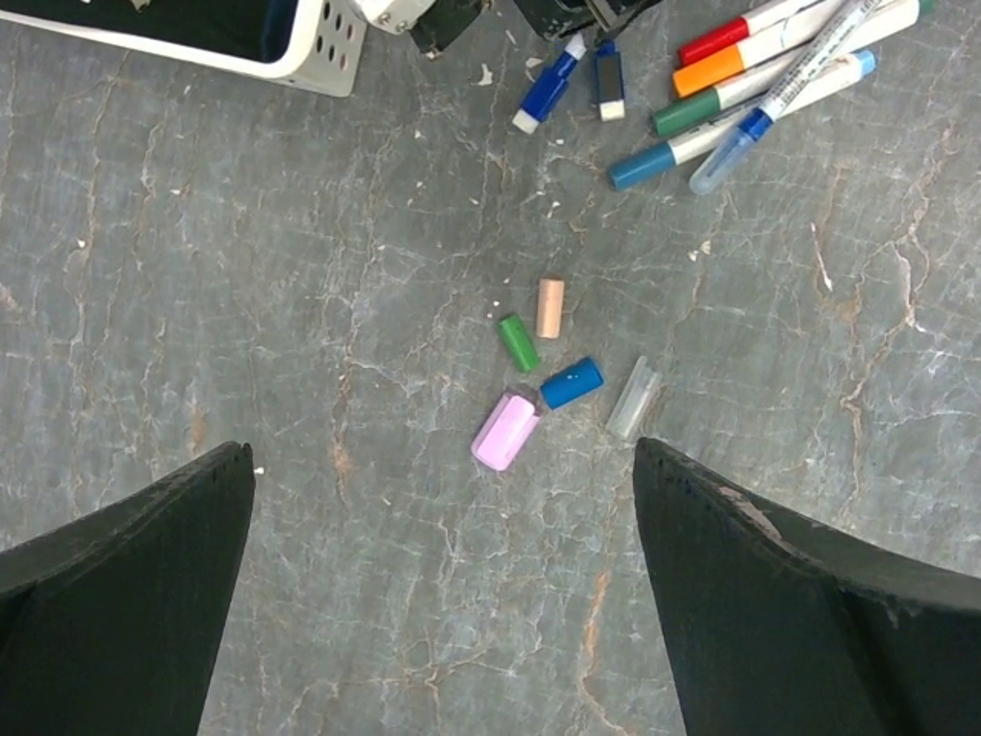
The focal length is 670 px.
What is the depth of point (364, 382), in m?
0.389
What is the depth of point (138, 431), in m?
0.435
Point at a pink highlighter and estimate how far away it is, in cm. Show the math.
Pixel: (512, 420)
Endpoints: (486, 463), (526, 398)
Span in pixels = sqrt((526 - 486)**2 + (463 - 398)**2) = 76 px
True span ~ 4.2 cm
Depth = focal length * true span / span in pixels = 670 * 4.2 / 76 = 37.0 cm
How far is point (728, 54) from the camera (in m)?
0.304
